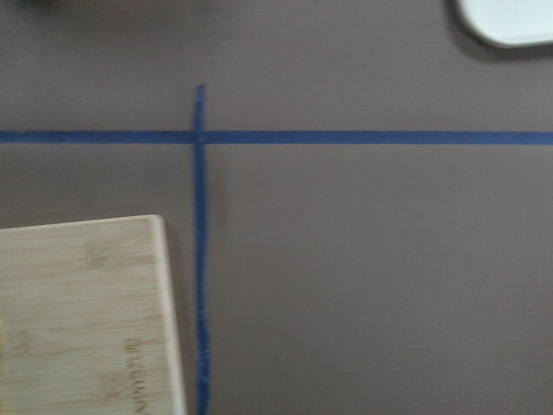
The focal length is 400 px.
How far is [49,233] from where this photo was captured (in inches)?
11.23

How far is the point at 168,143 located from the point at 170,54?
0.068 metres

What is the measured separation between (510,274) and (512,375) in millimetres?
77

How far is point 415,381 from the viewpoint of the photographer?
0.304 m

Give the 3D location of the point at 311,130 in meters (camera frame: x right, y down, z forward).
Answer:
(0.026, -0.060, 0.304)

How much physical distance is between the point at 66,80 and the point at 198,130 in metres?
0.106

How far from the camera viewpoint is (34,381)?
0.921ft

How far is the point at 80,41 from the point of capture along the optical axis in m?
0.302

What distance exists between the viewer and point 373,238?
12.04 inches

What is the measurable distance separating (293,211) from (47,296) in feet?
0.609

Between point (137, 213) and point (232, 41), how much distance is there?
14.9cm

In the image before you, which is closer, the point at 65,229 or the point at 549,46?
the point at 65,229

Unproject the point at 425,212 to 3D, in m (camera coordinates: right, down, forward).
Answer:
(0.113, 0.002, 0.307)

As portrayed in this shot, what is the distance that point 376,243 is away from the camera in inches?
12.04

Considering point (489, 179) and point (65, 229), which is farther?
point (489, 179)

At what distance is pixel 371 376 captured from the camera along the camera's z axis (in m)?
0.302

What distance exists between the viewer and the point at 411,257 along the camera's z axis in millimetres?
307

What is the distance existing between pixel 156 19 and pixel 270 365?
0.899 ft

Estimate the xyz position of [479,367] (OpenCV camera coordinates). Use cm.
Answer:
(15.5, 12.0, 30.5)

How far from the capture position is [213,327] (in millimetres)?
299

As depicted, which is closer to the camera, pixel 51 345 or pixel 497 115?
pixel 51 345
